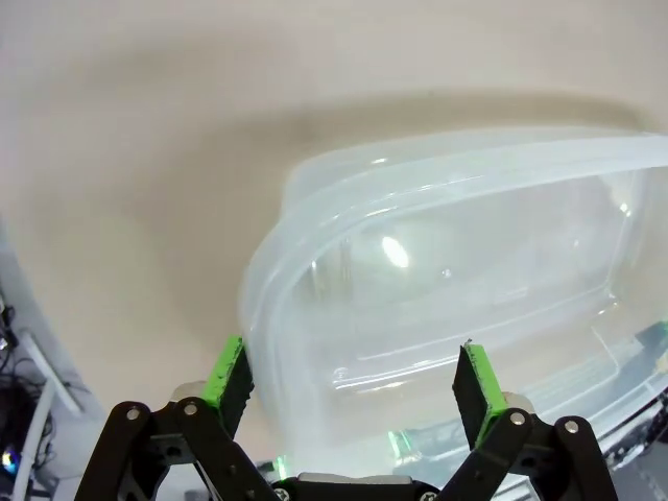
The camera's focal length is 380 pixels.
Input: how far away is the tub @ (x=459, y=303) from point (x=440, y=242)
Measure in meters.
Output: approximately 0.044 m
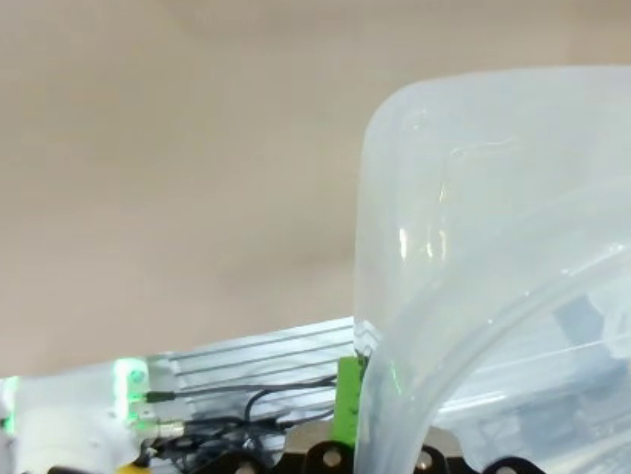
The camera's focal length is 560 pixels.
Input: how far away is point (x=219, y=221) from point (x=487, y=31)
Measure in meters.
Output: approximately 0.213 m
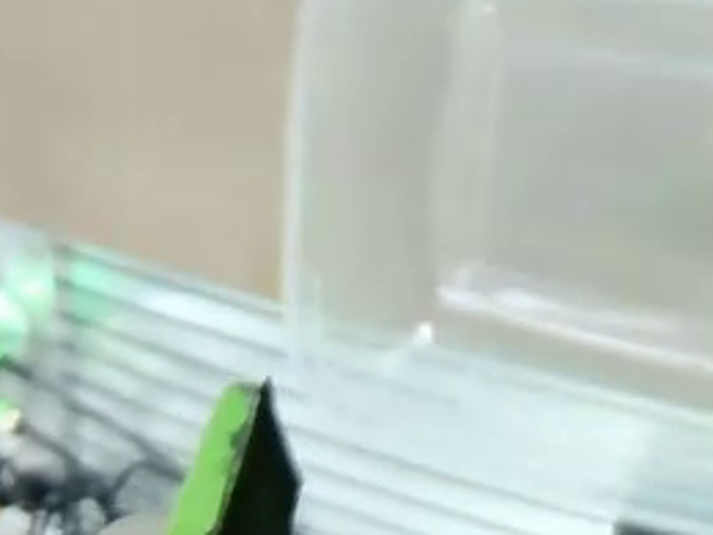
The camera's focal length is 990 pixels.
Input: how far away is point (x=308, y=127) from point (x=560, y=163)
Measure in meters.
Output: approximately 0.127 m
